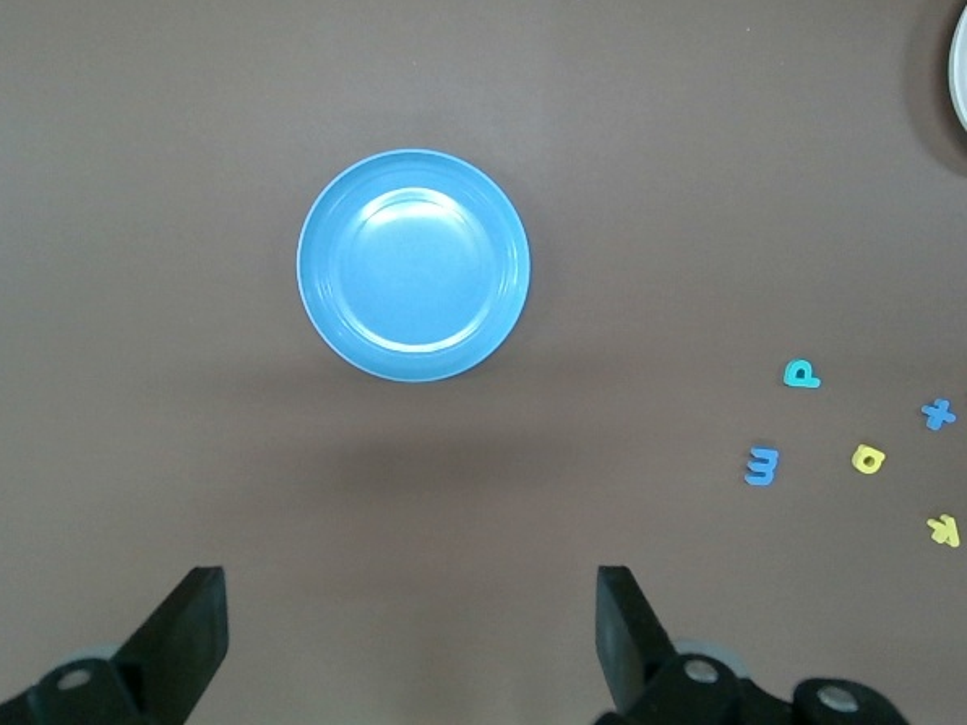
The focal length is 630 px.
to reach the blue plate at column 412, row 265 the gripper should move how much each direction in its frame
No need to be exact.
3 cm left, 10 cm up and 40 cm forward

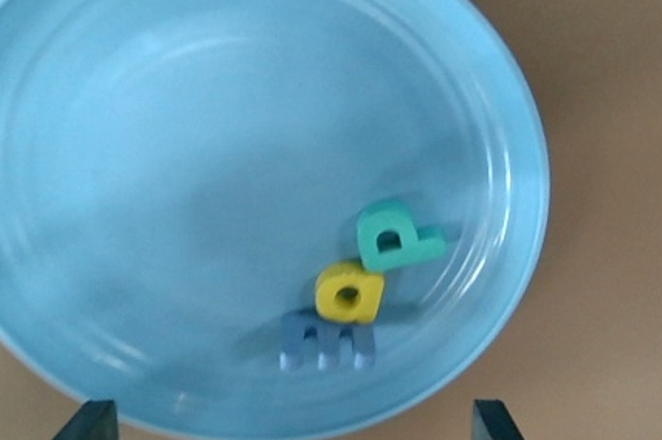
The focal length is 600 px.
to reach the blue plate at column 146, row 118 the gripper should move how much each direction in its frame
No need to be exact.
5 cm left, 8 cm up and 4 cm forward

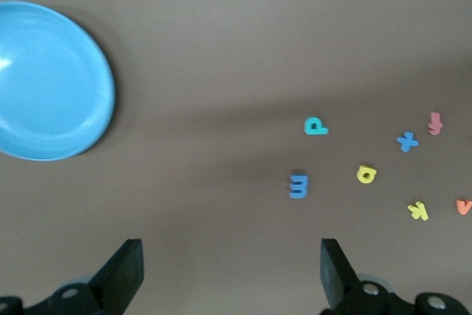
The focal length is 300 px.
to reach the blue plate at column 47, row 81 the gripper should move how much each direction in its frame
No need to be exact.
26 cm left, 11 cm up and 24 cm forward

